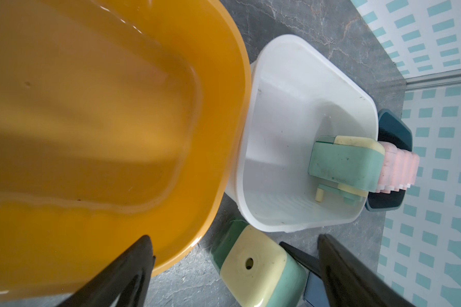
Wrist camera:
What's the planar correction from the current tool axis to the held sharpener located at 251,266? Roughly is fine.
Right by 2 centimeters; down by 8 centimeters
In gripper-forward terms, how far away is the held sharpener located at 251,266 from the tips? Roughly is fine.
4 centimeters
